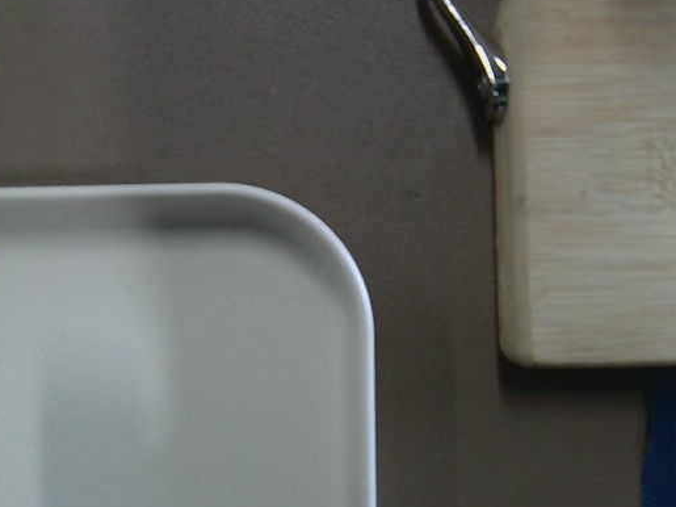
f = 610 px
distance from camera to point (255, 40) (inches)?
6.0
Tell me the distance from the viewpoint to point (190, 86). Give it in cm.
15.0
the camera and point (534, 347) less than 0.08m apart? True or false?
false
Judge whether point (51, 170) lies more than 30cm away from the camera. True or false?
false
